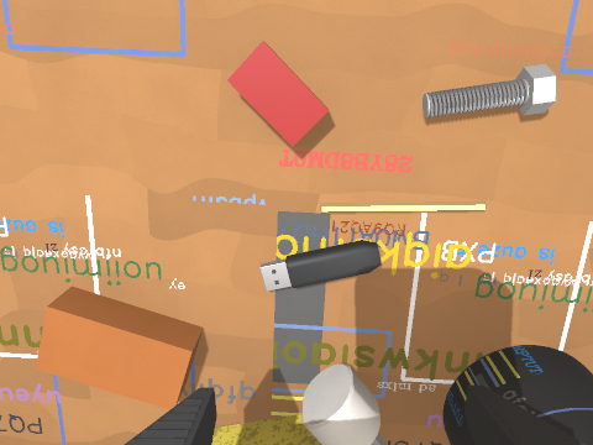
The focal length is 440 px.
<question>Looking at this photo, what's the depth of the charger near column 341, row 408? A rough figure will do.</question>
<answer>Approximately 0.18 meters.</answer>
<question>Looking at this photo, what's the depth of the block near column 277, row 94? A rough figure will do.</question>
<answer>Approximately 0.17 meters.</answer>
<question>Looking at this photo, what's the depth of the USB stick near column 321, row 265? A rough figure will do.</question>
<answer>Approximately 0.19 meters.</answer>
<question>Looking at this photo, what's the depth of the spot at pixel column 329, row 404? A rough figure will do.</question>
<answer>Approximately 0.19 meters.</answer>
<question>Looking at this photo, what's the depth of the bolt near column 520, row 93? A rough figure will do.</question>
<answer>Approximately 0.17 meters.</answer>
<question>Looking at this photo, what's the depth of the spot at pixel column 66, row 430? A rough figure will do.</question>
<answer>Approximately 0.24 meters.</answer>
